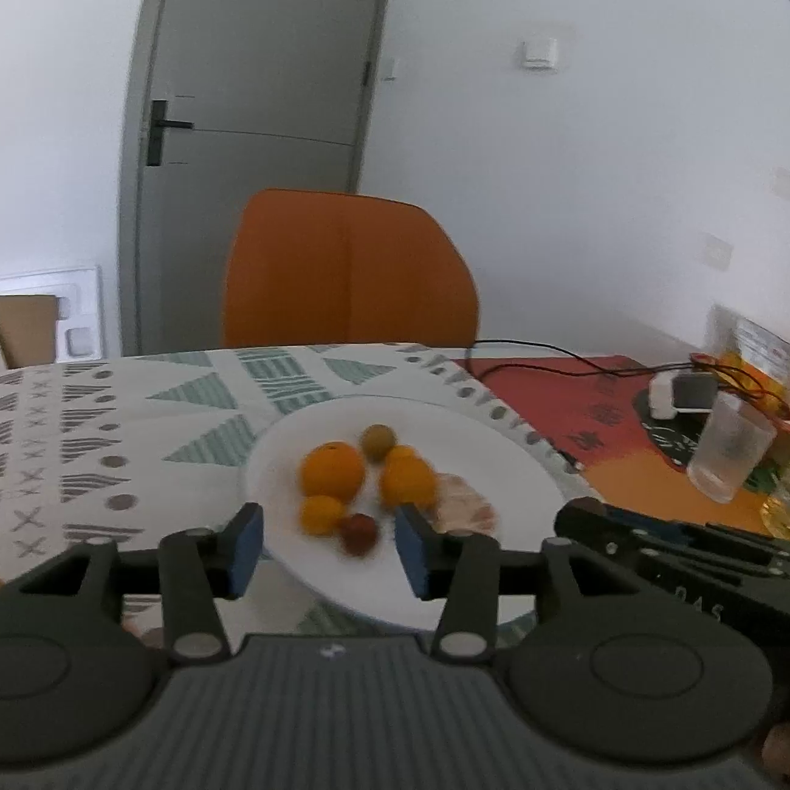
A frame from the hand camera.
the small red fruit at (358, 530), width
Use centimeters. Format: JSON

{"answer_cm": 2.3}

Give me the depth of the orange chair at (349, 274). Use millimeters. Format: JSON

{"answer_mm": 764}

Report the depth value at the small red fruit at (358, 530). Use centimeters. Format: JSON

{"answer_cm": 24.5}

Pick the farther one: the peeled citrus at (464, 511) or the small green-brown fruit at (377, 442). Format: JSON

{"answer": "small green-brown fruit"}

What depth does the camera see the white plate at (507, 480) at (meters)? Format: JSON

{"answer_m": 0.297}

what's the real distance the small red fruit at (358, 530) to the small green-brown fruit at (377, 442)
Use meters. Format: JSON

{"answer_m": 0.087}

